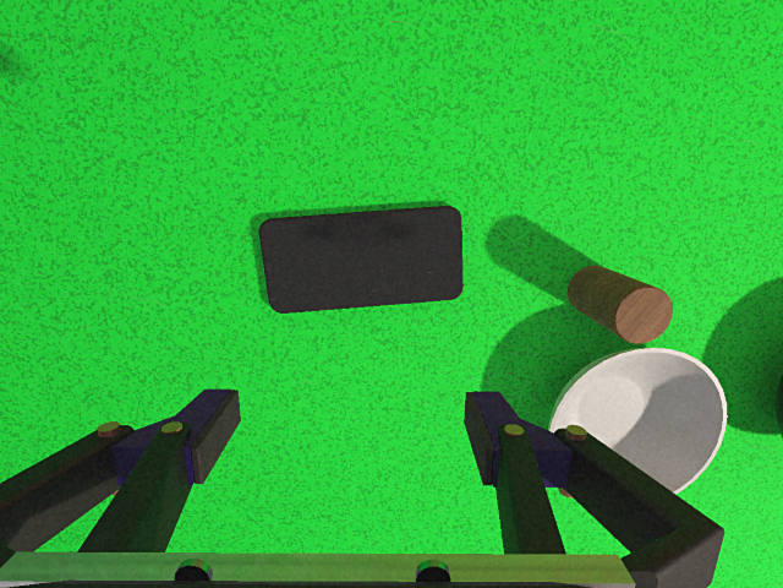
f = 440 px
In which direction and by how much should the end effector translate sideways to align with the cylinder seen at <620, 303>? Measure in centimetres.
15.6 centimetres right.

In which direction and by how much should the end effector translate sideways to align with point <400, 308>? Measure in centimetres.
2.0 centimetres right.

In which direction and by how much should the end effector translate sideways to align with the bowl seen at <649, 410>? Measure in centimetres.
22.9 centimetres right.

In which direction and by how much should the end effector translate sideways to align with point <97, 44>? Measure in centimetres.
17.3 centimetres left.

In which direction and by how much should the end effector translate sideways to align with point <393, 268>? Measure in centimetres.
1.4 centimetres right.

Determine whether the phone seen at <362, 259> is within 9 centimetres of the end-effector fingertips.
No.

